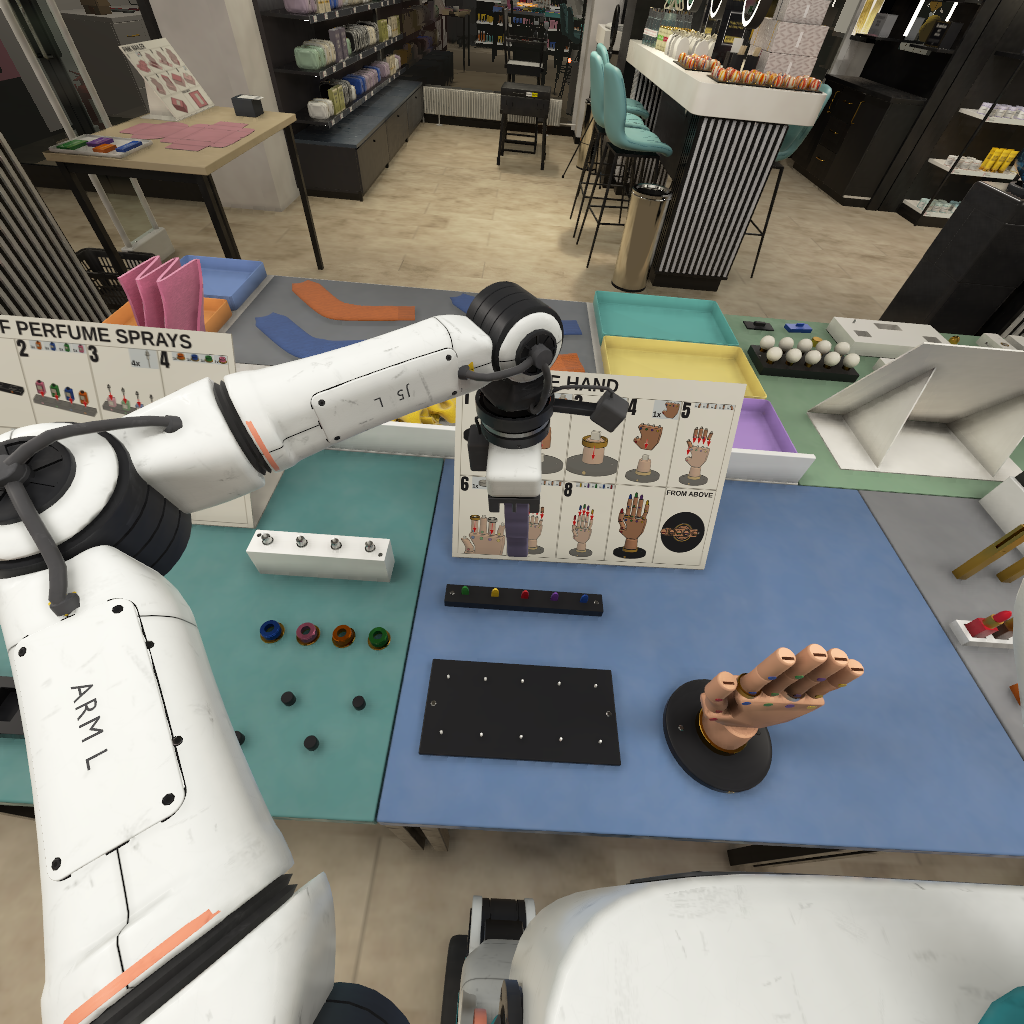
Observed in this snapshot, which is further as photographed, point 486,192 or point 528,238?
point 486,192

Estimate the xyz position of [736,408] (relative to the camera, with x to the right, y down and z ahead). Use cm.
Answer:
(33.2, -15.3, 68.2)

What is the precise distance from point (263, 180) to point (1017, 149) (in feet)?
24.144

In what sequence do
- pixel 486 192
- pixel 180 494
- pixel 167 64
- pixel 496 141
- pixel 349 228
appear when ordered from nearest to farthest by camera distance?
pixel 180 494 < pixel 167 64 < pixel 349 228 < pixel 486 192 < pixel 496 141

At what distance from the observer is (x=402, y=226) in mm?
3916

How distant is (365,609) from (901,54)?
26.308 ft

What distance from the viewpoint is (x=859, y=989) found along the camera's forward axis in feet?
0.471

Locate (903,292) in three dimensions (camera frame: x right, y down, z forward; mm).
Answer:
(2187, -1226, 2578)

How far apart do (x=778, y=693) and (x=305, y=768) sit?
53.5 cm

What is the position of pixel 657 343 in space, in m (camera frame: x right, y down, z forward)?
(0.376, -0.435, 1.192)

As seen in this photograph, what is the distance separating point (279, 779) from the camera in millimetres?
540

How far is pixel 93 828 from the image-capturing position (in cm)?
17.8

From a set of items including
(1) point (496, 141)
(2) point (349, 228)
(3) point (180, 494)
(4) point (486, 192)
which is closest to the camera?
(3) point (180, 494)

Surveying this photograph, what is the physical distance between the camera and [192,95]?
98.80 inches

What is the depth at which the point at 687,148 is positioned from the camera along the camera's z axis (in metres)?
2.912

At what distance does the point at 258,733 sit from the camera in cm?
57.0

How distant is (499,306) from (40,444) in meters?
0.269

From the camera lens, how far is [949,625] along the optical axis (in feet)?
2.423

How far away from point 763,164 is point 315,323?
10.380 feet

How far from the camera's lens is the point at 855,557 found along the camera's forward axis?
2.682 ft

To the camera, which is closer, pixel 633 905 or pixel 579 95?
pixel 633 905

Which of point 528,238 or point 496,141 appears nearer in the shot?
point 528,238

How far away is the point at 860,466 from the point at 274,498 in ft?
3.832
